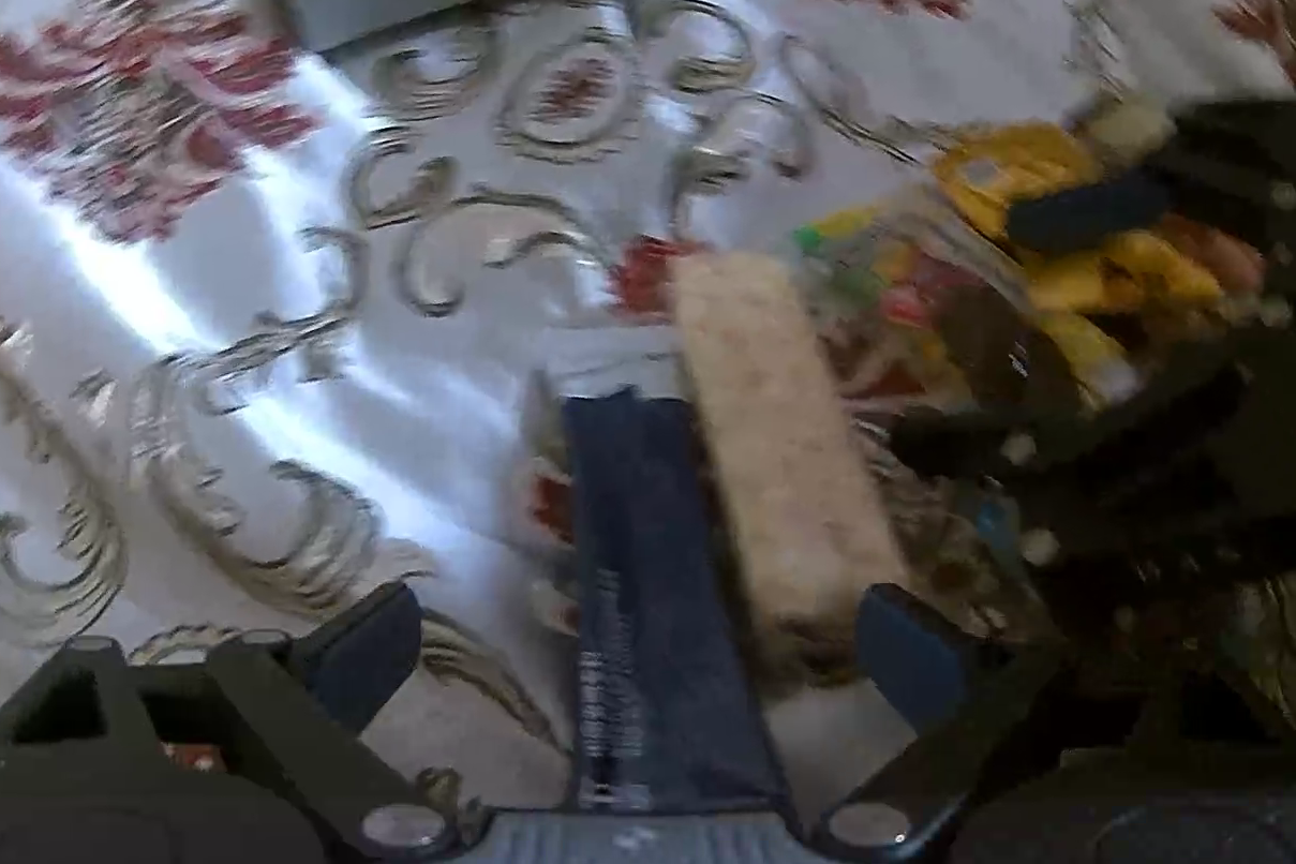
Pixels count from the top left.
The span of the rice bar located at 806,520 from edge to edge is 0.034 m.
